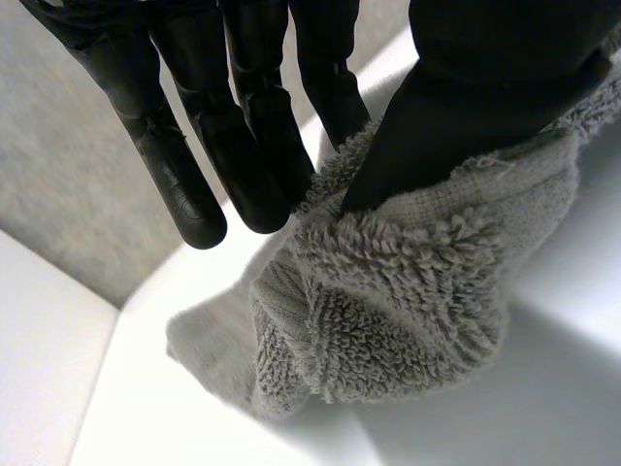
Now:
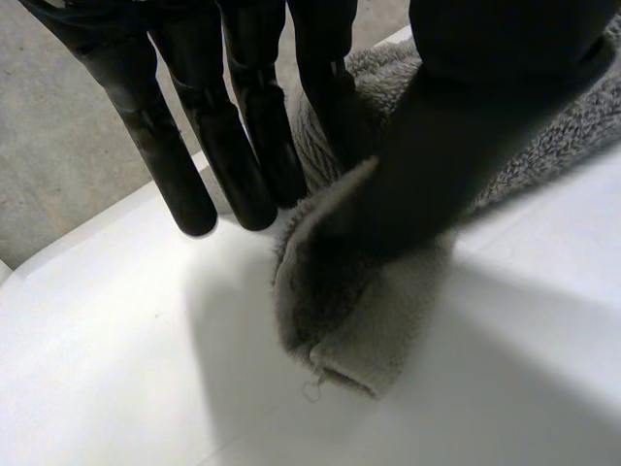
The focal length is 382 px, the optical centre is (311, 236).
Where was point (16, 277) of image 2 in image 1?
[124, 318]
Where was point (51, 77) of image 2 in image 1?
[116, 162]
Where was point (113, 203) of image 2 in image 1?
[178, 246]
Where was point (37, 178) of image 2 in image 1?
[121, 239]
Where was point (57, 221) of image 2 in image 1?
[142, 268]
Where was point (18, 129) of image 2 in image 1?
[102, 206]
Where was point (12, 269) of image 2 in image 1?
[118, 308]
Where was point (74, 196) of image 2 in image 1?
[149, 246]
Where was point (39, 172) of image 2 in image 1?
[122, 234]
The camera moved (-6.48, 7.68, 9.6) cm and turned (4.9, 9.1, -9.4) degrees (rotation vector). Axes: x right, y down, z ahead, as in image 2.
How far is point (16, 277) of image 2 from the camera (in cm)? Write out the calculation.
In image 1: (124, 318)
Lens distortion: small
Without the rotation = (124, 318) rotated by (-4.9, -9.1, 9.4) degrees = (21, 322)
Parallax in y = 322 - 277 = 45 px
Pixels from centre = 322 - 236 = 86 px
Depth = (focal length * move down - pixels from centre * move ahead) / parallax = (382 * 7.68 - 86 * 9.6) / 45 = (2933.76 - 825.6) / 45 = 2108.16 / 45 = 46.8 cm
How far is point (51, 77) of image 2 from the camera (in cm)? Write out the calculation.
In image 1: (116, 162)
Lens distortion: small
Without the rotation = (116, 162) rotated by (-4.9, -9.1, 9.4) degrees = (51, 151)
Parallax in y = 151 - 77 = 74 px
Pixels from centre = 151 - 236 = -85 px
Depth = (focal length * move down - pixels from centre * move ahead) / parallax = (382 * 7.68 - (-85) * 9.6) / 74 = (2933.76 - (-816)) / 74 = 3749.76 / 74 = 50.7 cm
